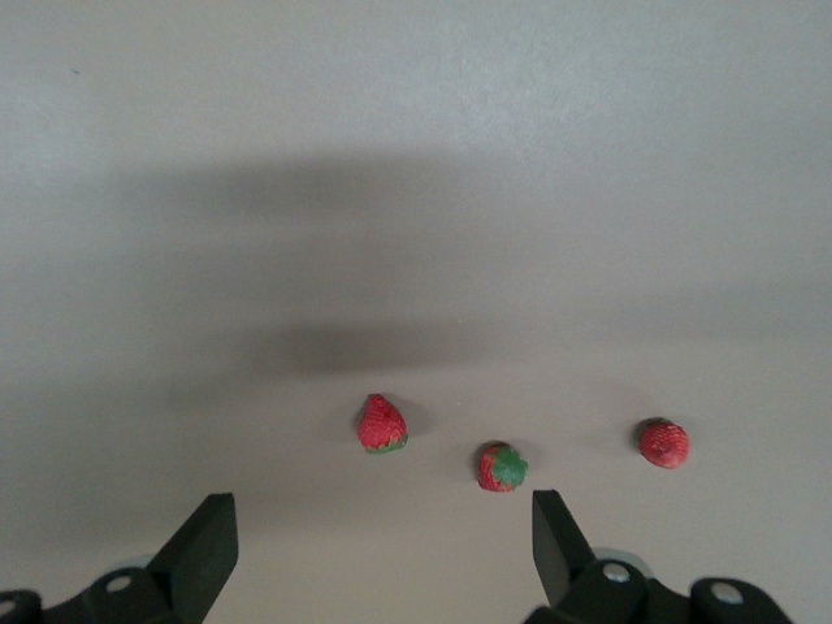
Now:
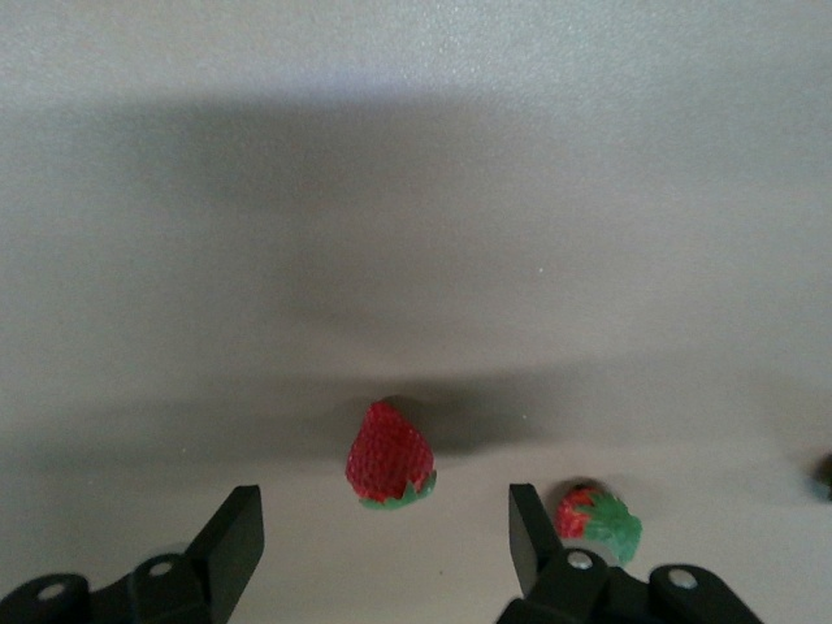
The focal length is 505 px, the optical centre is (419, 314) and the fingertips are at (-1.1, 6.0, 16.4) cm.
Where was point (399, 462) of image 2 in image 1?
[387, 429]
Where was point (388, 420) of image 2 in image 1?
[380, 404]
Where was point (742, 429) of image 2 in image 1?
[586, 409]
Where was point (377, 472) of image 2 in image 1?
[374, 434]
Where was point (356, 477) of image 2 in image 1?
[362, 437]
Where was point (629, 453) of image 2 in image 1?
[523, 424]
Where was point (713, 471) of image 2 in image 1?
[572, 434]
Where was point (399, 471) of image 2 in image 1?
[387, 434]
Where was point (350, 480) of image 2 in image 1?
[359, 438]
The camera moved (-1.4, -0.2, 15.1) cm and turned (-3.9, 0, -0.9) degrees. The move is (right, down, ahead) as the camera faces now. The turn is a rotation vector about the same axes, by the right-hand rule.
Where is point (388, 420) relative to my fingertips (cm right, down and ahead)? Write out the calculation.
Same point in image 1: (380, 404)
Lens distortion: small
Corrected for the turn = (380, 404) rotated by (3.9, 0, 0.9) degrees = (379, 368)
Parallax in y = 368 − 420 = -52 px
Pixels from centre = 368 − 314 = 54 px
Depth = (focal length × move down − pixels from centre × move ahead) ÷ parallax = (505 × (-0.2) − 54 × 15.1) ÷ (-52) = (-101 − 815.4) ÷ (-52) = -916.4 ÷ (-52) = 17.6 cm
Right of the camera = (x − centre x) × depth ÷ focal length = (388 − 419) × 17.6 ÷ 505 = -1.1 cm
Down from the camera = (y − centre y) × depth ÷ focal length = (420 − 314) × 17.6 ÷ 505 = 3.7 cm
From the fingertips = (right, down, depth) − fingertips = (-1.1, 3.7, 17.6) − (-1.1, 6.0, 16.4) = (0.0, -2.3, 1.2) cm
Would closing now pinch that exact spot? no
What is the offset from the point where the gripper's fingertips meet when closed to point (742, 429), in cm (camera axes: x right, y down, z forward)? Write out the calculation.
Same point in image 1: (586, 409)
Lens distortion: small
Corrected for the turn = (586, 409) rotated by (3.9, 0, 0.9) degrees = (583, 376)
Parallax in x = 583 − 742 = -159 px
Pixels from centre = 583 − 419 = 164 px
Depth = (focal length × move right − pixels from centre × move ahead) ÷ parallax = (505 × (-1.4) − 164 × 15.1) ÷ (-159) = (-707 − 2476.4) ÷ (-159) = -3183.4 ÷ (-159) = 20.0 cm
Right of the camera ≈ 13.0 cm
Down from the camera ≈ 4.7 cm
From the fingertips = (right, down, depth) − fingertips = (13.0, 4.7, 20.0) − (-1.1, 6.0, 16.4) = (14.1, -1.3, 3.6) cm
Would closing now pinch that exact spot? no
